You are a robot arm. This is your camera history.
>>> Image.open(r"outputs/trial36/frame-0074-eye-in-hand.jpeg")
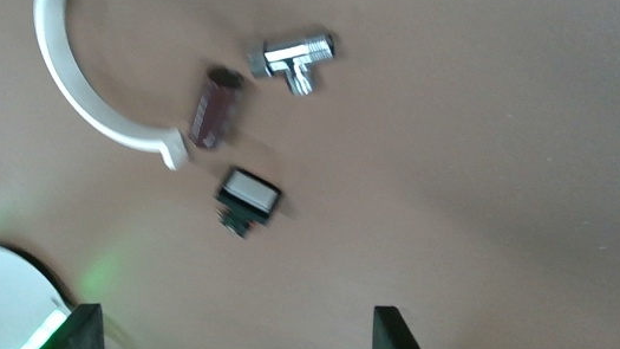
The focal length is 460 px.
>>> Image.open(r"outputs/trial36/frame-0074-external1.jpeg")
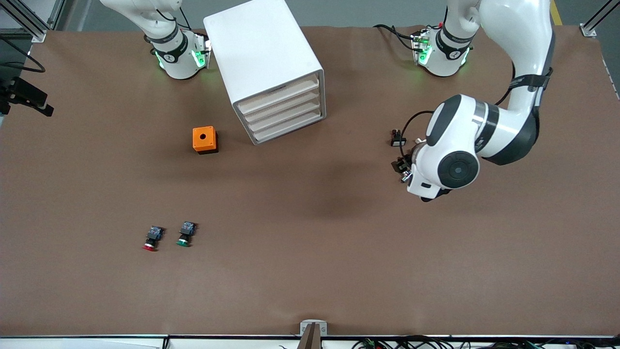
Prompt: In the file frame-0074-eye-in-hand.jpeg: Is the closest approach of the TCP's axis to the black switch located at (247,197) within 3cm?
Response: yes

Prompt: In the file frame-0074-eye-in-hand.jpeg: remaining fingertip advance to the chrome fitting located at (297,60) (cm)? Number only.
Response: 15.4

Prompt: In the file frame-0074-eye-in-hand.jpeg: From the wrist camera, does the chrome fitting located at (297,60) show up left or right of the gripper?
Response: right

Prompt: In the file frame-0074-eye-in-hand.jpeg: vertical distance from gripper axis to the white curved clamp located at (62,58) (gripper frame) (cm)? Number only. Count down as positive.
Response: -12.6

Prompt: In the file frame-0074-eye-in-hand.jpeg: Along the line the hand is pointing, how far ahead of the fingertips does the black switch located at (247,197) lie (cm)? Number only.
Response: 21.4

